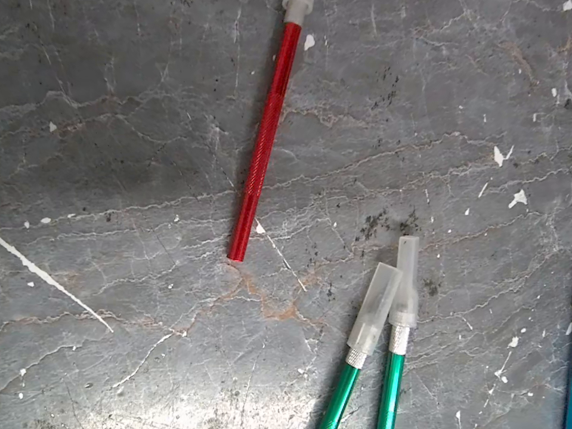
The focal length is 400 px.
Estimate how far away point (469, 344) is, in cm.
21.2
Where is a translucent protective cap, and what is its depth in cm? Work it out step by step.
Pixel: (404, 309)
Edge pixels: (402, 325), (411, 236)
Size in the image = sqrt((411 - 402)**2 + (325 - 236)**2) = 89 px
Real size ~ 3.9 cm
Distance = focal length * real size / size in the image = 400 * 3.9 / 89 = 17.5 cm
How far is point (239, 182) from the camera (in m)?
0.17
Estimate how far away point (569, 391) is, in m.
0.23
